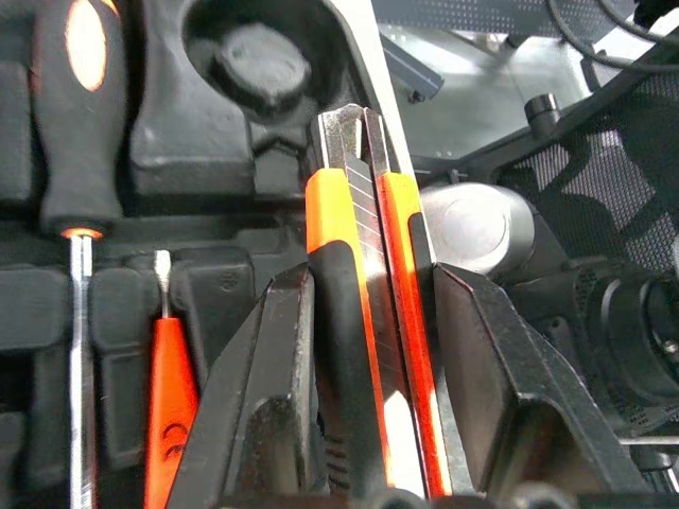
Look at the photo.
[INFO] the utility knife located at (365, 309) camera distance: 3 inches
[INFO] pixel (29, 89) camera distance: 5 inches
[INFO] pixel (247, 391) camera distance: 2 inches
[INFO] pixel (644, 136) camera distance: 17 inches
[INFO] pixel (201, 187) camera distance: 5 inches
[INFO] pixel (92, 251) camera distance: 4 inches
